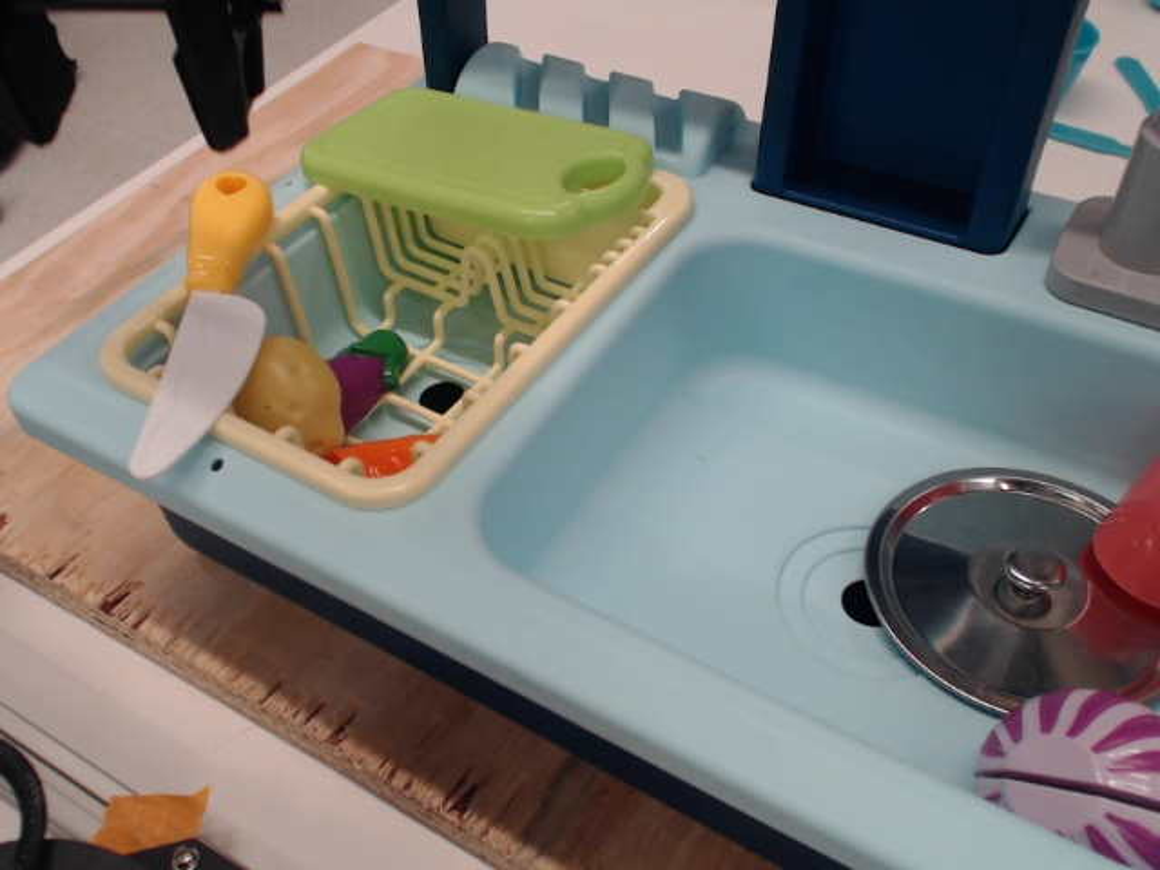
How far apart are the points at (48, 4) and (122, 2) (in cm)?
2.0
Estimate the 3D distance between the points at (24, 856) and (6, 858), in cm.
0.4
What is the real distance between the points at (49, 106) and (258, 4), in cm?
7.9
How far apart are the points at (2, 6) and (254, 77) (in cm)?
6.5
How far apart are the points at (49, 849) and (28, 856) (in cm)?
0.5
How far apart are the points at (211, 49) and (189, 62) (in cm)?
0.8
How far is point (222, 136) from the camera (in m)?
0.31
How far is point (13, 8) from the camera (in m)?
0.29
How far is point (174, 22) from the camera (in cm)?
27.6
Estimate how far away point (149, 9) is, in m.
0.28
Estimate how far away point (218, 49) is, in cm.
28.2
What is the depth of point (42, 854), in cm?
26.5
